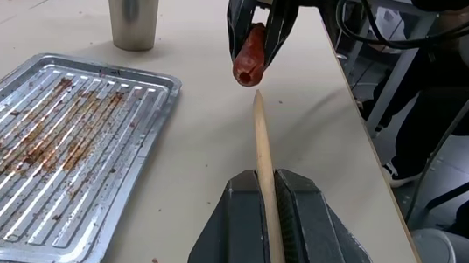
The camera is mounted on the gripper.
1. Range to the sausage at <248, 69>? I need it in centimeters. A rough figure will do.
Approx. 17 centimeters.
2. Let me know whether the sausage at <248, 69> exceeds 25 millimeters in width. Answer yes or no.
No.
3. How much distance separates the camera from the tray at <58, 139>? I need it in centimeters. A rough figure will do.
Approx. 25 centimeters.
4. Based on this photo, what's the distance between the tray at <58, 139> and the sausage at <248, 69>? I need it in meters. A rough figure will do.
Approx. 0.16 meters.
